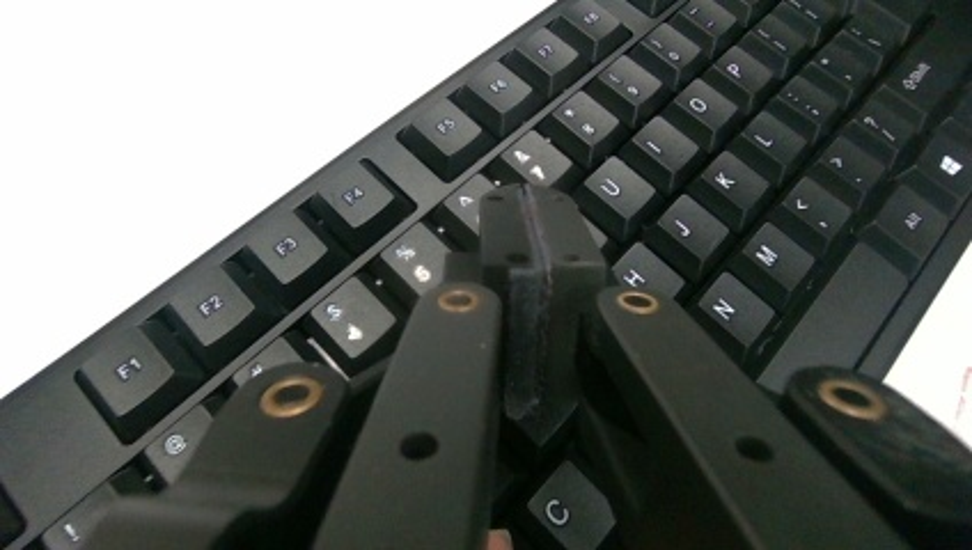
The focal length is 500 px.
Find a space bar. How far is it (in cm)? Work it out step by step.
Pixel: (831, 338)
Opposite edges: (807, 310), (863, 350)
Apparent span = sqrt((863 - 807)**2 + (350 - 310)**2) = 69 px
Real span ~ 1.4 cm
Distance = focal length * real span / apparent span = 500 * 1.4 / 69 = 10.1 cm
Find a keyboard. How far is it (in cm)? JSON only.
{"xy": [748, 129], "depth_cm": 12.9}
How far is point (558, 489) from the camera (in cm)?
9.3
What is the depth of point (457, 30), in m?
0.164
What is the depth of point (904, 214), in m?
0.123
